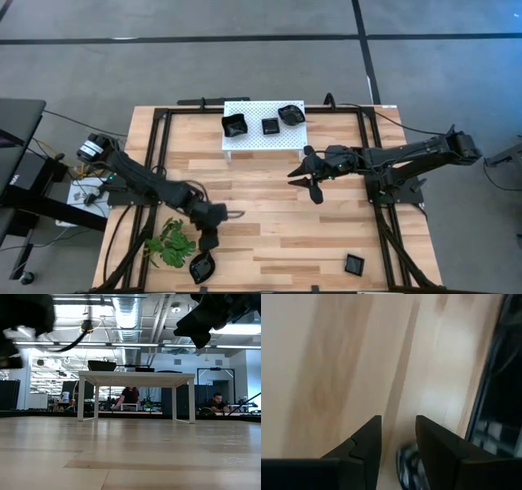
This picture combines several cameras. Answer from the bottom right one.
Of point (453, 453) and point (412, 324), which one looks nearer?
point (453, 453)

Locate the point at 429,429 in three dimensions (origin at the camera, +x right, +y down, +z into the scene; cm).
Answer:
(1.8, 1.8, 8.4)

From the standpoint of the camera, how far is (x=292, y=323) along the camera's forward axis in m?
0.135

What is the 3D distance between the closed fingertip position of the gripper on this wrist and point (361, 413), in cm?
7.5

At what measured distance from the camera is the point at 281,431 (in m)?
0.141

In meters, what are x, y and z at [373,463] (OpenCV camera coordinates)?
(-0.008, 0.029, 0.072)

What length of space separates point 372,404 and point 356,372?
3.7 centimetres

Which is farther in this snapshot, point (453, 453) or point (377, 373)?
point (377, 373)

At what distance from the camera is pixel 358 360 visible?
0.166 meters

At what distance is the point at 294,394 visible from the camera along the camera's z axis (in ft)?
0.467

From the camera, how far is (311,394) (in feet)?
0.489

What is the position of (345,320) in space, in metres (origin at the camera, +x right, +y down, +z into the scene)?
(-0.041, -0.064, 0.155)

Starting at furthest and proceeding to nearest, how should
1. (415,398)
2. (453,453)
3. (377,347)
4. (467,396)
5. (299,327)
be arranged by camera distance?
(467,396) > (415,398) > (377,347) > (299,327) > (453,453)

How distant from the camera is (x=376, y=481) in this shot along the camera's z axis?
0.085 metres

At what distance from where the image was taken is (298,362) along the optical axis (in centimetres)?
14.1

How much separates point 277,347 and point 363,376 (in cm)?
7.4

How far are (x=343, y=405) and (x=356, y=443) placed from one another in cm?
10.2

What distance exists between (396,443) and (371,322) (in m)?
0.133

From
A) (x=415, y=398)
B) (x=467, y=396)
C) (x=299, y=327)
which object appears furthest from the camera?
(x=467, y=396)

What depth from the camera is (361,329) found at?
0.537 ft

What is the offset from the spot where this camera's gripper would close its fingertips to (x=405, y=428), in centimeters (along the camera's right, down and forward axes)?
(1.1, 2.2, 9.6)

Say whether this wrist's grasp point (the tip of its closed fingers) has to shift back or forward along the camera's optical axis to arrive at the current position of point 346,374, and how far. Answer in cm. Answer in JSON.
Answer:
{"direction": "forward", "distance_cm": 5.2}

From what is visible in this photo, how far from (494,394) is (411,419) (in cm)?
14.8

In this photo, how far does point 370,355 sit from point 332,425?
7.6 centimetres

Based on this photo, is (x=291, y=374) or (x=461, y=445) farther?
(x=291, y=374)

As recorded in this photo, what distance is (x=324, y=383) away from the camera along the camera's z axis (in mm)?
153

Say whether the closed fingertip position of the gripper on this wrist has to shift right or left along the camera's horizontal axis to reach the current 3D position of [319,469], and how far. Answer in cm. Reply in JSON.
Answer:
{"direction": "left", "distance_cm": 2.0}
